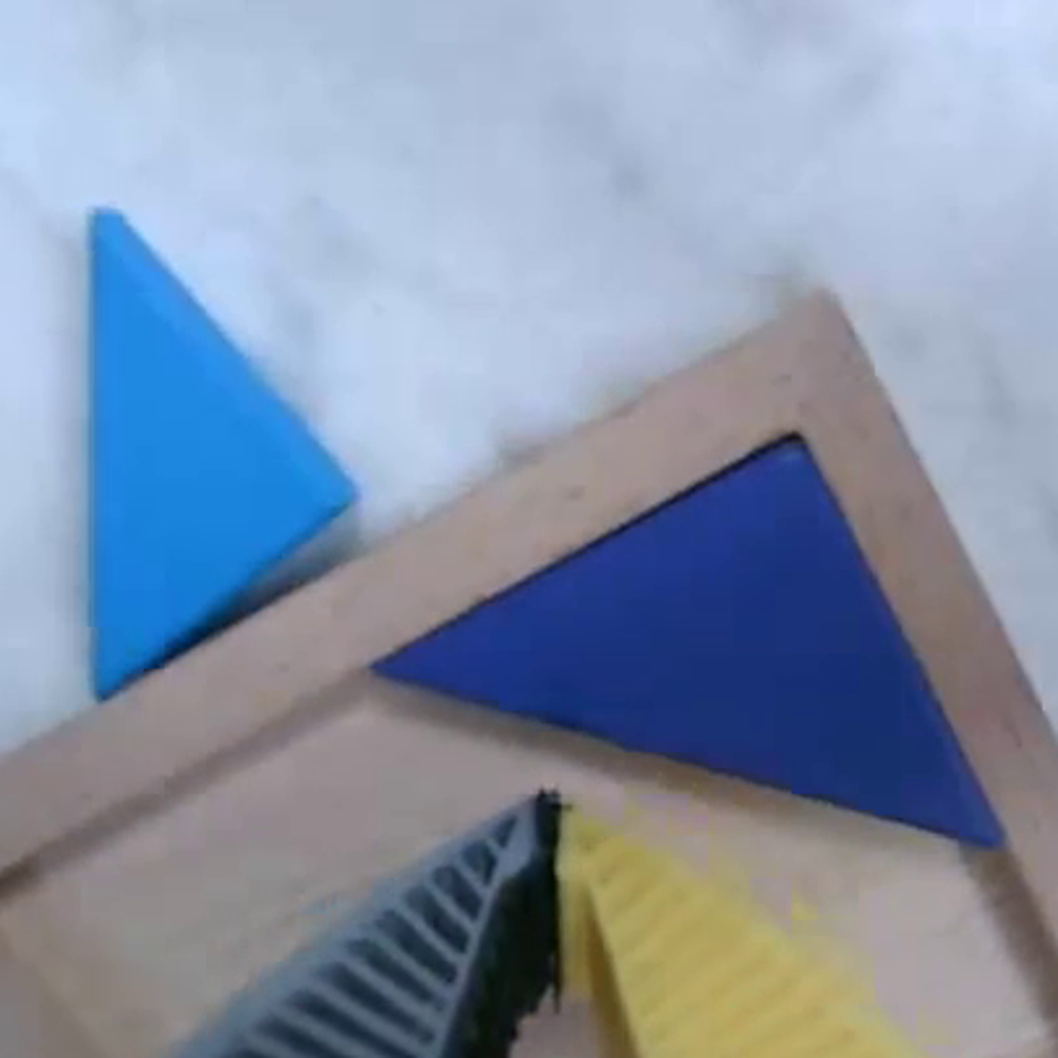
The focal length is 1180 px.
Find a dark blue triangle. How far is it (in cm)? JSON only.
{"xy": [706, 643], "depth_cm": 11.7}
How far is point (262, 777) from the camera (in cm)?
12.3
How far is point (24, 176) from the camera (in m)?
0.115
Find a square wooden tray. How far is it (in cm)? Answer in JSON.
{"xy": [939, 547], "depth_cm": 11.6}
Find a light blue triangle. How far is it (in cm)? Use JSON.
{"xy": [181, 458], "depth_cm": 11.2}
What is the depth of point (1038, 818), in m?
0.122
